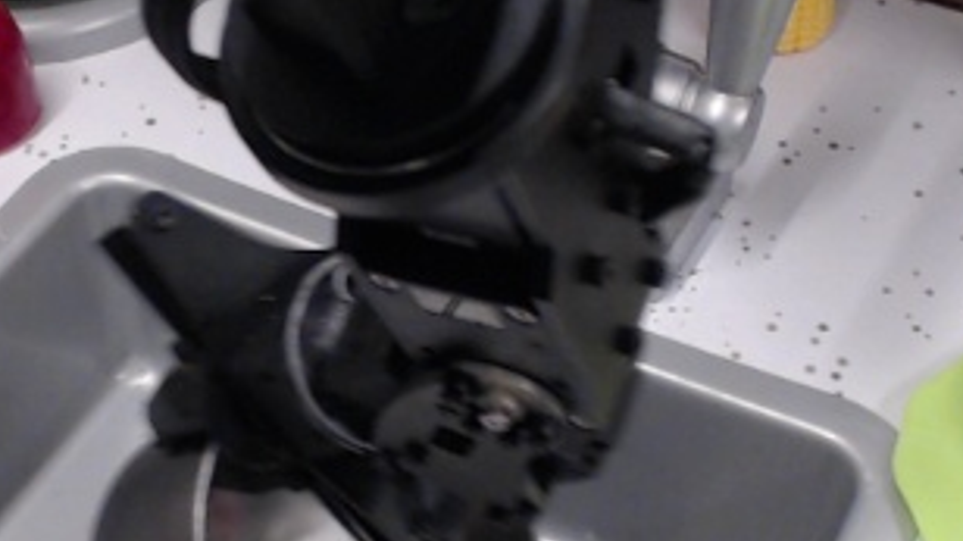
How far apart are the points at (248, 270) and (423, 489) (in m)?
0.06
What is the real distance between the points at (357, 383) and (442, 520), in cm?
8.1
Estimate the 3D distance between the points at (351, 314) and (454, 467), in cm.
4.0
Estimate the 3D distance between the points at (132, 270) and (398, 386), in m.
0.11
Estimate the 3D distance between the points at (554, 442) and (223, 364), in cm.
11.7
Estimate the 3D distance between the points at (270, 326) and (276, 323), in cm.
0.3
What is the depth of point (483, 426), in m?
0.31
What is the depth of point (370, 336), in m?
0.35
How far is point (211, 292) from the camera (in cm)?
40.3
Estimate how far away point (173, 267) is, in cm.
40.1
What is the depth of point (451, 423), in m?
0.31
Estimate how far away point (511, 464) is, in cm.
32.4
